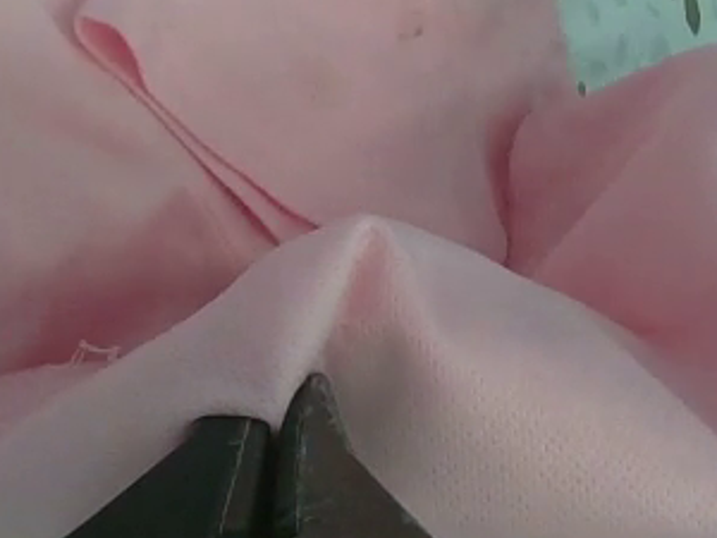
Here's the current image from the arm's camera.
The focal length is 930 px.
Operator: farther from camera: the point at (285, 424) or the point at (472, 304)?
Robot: The point at (472, 304).
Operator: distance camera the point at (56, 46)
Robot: ~0.208 m.
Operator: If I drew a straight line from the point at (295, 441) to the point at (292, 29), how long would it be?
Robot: ~0.167 m.
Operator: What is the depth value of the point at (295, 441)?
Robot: ~0.109 m.
